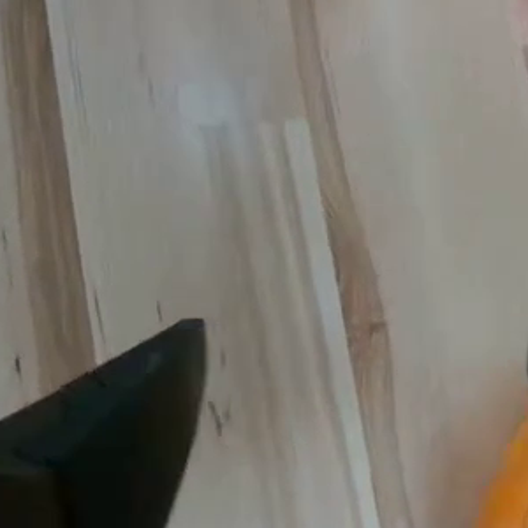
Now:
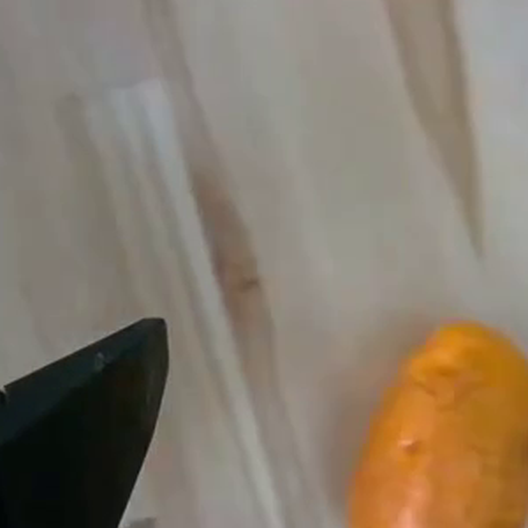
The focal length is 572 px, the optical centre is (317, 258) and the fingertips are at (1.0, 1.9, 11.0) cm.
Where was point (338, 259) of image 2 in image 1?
[464, 311]
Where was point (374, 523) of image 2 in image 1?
out of view
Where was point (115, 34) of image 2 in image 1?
[265, 69]
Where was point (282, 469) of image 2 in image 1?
[391, 517]
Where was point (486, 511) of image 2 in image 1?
out of view
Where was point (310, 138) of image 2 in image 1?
[445, 189]
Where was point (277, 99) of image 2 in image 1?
[416, 148]
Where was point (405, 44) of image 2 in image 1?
out of view
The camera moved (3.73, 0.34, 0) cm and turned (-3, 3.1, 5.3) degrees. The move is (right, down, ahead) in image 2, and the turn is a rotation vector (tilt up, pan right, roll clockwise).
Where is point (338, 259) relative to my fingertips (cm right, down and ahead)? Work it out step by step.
In image 1: (464, 311)
Lens distortion: small
Corrected for the turn = (464, 311) rotated by (3, -3.1, -5.3) degrees = (434, 268)
Disparity in x = 434 - 338 = 96 px
Pixels from centre = 434 - 317 = 117 px
Depth = (focal length * move right - pixels from centre * move ahead) / disparity = (572 * 3.73 - 117 * 0) / 96 = (2133.56 - 0) / 96 = 2133.56 / 96 = 22.2 cm
Right of the camera = (x - centre x) * depth / focal length = (338 - 317) * 22.2 / 572 = 0.8 cm
Down from the camera = (y - centre y) * depth / focal length = (259 - 258) * 22.2 / 572 = 0.0 cm
From the fingertips = (right, down, depth) - fingertips = (0.8, 0.0, 22.2) - (1.0, 1.9, 11.0) = (-0.2, -1.9, 11.2) cm
Would closing now pinch that exact spot? no
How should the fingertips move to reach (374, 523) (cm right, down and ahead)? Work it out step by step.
In image 1: out of view, so can't triangulate
Estimated depth ~ 18.0 cm
Right of the camera = (x - centre x) * depth / focal length = (374 - 317) * 18.0 / 572 = 1.8 cm
Down from the camera = (y - centre y) * depth / focal length = (523 - 258) * 18.0 / 572 = 8.3 cm
From the fingertips = (right, down, depth) - fingertips = (1.8, 8.3, 18.0) - (1.0, 1.9, 11.0) = (0.8, 6.4, 7.0) cm
Would closing now pinch that exact spot? no
